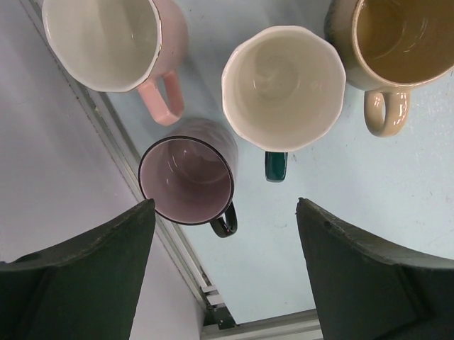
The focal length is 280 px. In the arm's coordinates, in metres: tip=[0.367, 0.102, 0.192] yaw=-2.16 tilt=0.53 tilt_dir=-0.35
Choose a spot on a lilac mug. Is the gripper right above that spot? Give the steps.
Lilac mug: pixel (188, 168)
Spot straight below the gripper: (249, 132)
Error right in the picture ~ -0.072 m
Error up in the picture ~ -0.045 m
Picture right, in the arm's axes = (cos(yaw), sin(yaw)) = (cos(-2.16), sin(-2.16)) = (-0.556, -0.831)
Picture up, in the arm's axes = (-sin(yaw), cos(yaw)) = (0.831, -0.556)
Move = error right * picture right + error up * picture up = -0.072 * (-0.556, -0.831) + (-0.045) * (0.831, -0.556) = (0.003, 0.085) m
Target = tip + move = (0.367, 0.102) + (0.003, 0.085) = (0.370, 0.187) m
Length of the move = sqrt(0.003**2 + 0.085**2) = 0.085 m
Lined up (within 0.02 m)? 0.085 >= 0.02, so no
